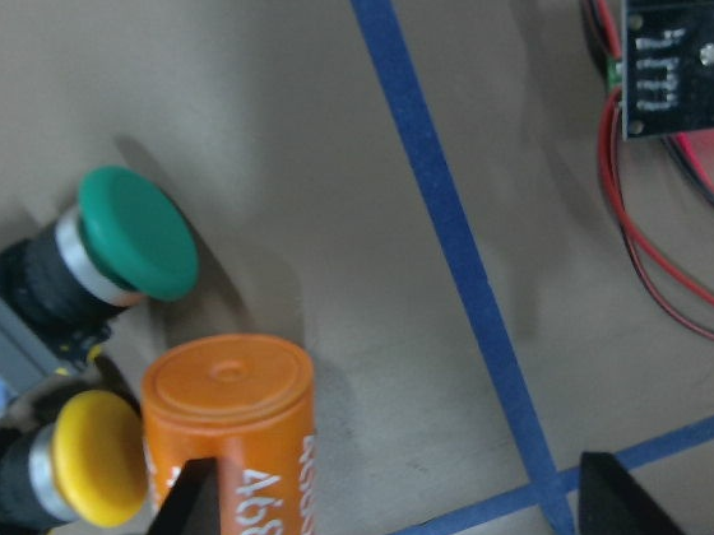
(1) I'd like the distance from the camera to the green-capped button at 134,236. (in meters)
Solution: Around 0.14 m.
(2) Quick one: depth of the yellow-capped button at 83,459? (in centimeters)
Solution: Roughly 16 cm from the viewpoint.
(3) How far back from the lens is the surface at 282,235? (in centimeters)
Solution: The camera is 18 cm from the surface at 282,235.
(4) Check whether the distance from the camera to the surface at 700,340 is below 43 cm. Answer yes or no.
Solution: Yes
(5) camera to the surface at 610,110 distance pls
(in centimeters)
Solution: The camera is 16 cm from the surface at 610,110.
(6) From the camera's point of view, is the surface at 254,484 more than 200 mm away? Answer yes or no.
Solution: No
